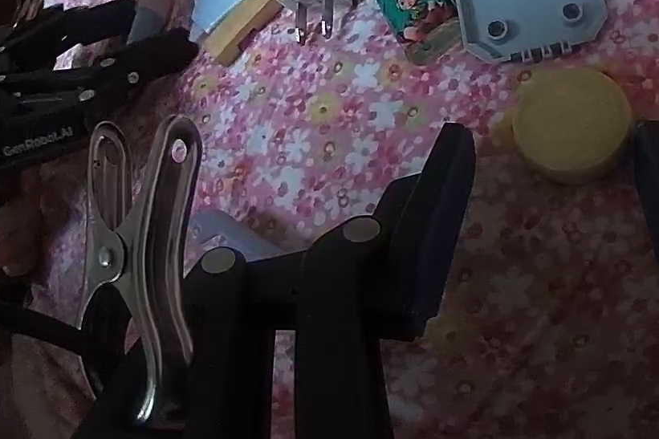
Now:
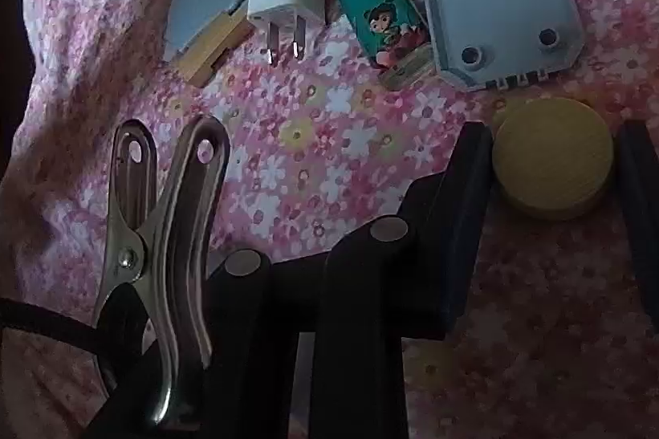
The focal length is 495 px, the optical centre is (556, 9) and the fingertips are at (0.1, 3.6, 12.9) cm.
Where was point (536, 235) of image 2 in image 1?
[558, 199]
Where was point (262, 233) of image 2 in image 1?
[286, 205]
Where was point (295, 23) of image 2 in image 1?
[323, 3]
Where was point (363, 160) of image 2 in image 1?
[389, 132]
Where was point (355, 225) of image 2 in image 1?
[381, 194]
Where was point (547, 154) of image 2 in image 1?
[568, 120]
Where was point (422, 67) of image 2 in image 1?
[449, 42]
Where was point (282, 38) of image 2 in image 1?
[310, 18]
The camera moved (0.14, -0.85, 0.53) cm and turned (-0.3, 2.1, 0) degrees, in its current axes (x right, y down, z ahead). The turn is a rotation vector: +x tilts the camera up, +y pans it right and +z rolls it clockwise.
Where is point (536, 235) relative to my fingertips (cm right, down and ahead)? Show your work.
In image 1: (558, 199)
Lens distortion: too large to triangulate
Depth by eye ≈ 11.6 cm
Right of the camera ≈ -0.5 cm
Down from the camera ≈ 5.7 cm
From the fingertips = (right, down, depth) - fingertips = (-0.5, 5.7, 11.6) - (0.1, 3.6, 12.9) = (-0.6, 2.1, -1.3) cm
Between the fingers? maybe
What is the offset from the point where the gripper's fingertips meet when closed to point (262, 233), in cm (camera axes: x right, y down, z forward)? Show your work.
In image 1: (286, 205)
Lens distortion: too large to triangulate
Depth by eye ≈ 12.3 cm
Right of the camera ≈ -9.2 cm
Down from the camera ≈ 7.0 cm
From the fingertips = (right, down, depth) - fingertips = (-9.2, 7.0, 12.3) - (0.1, 3.6, 12.9) = (-9.3, 3.4, -0.6) cm
Between the fingers? no
